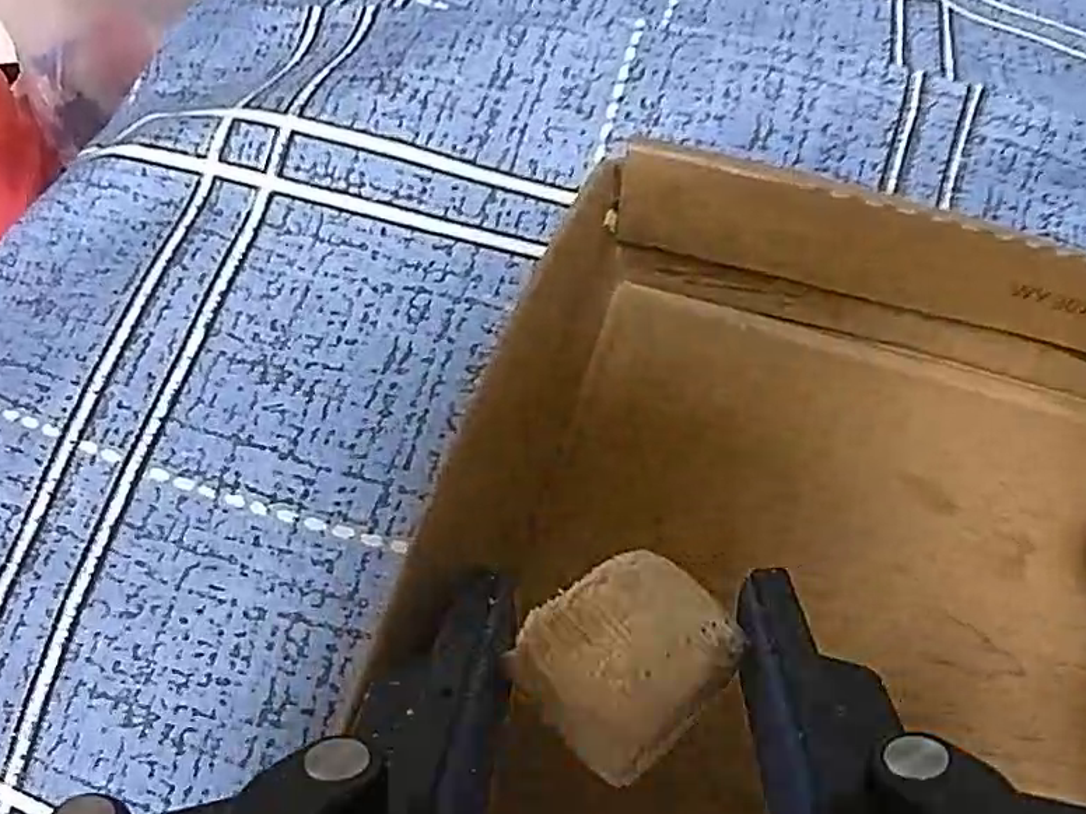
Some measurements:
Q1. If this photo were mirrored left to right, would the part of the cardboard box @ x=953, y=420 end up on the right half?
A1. no

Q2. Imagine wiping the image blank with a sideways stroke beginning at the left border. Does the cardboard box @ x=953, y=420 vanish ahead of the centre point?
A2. no

